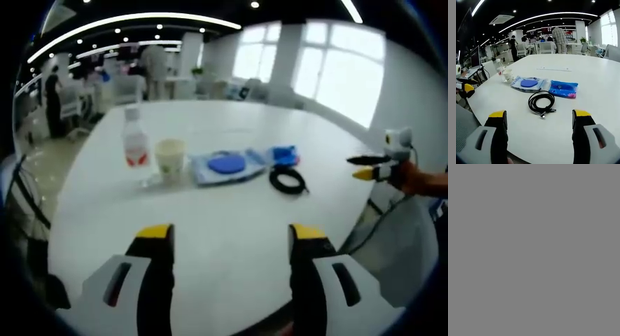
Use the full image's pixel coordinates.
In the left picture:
the pale paper cup at x=170, y=159 size along longest axis: 9 centimeters.
camera range to the pale paper cup at x=170, y=159: 27 centimeters.
farther from viewpoint the blue packet at x=285, y=154 vs the round blue disc at x=227, y=164: The blue packet.
